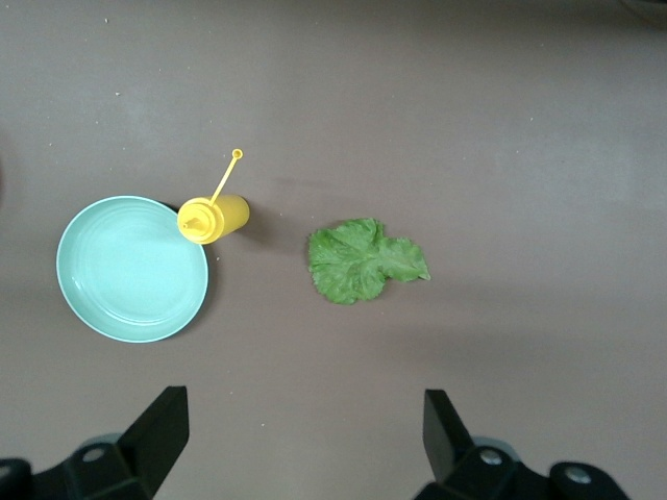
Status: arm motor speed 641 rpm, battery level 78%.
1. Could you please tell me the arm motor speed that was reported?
641 rpm
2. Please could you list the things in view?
I can see a turquoise plate, a yellow squeeze bottle, a crinkly green leaf and two black gripper fingers on or above a grey surface.
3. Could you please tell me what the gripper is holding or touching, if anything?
The gripper's jaws are open and aren't holding anything.
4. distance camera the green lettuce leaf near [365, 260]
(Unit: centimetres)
54.8
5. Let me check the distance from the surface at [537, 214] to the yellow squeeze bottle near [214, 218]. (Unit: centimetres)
42.6
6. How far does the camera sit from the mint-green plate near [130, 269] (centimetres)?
54.8
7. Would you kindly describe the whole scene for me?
A turquoise plate sits on a plain grey surface, with a yellow squeeze bottle lying at its edge and a green leaf to the right. Two black gripper fingers reach in from the bottom of the view. A few tiny pale specks are scattered over the surface.
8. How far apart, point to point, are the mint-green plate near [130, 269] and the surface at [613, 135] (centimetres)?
67.7
